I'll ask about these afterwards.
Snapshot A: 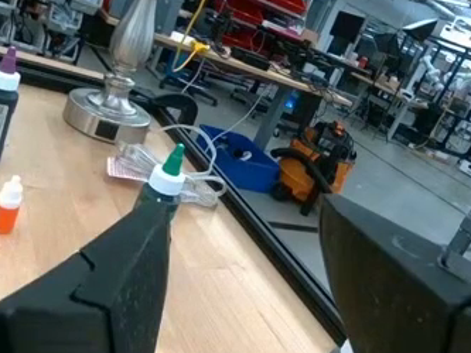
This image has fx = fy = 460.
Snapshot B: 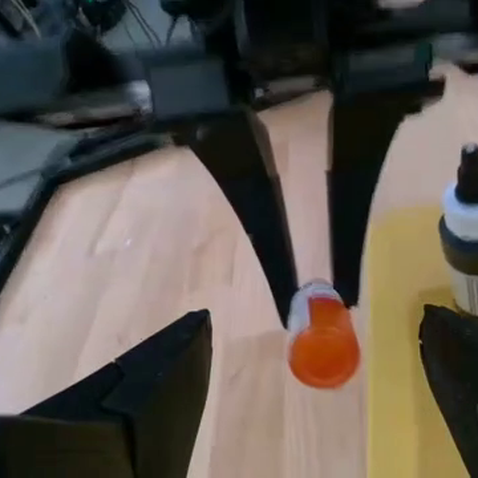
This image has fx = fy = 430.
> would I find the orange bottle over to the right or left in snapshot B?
right
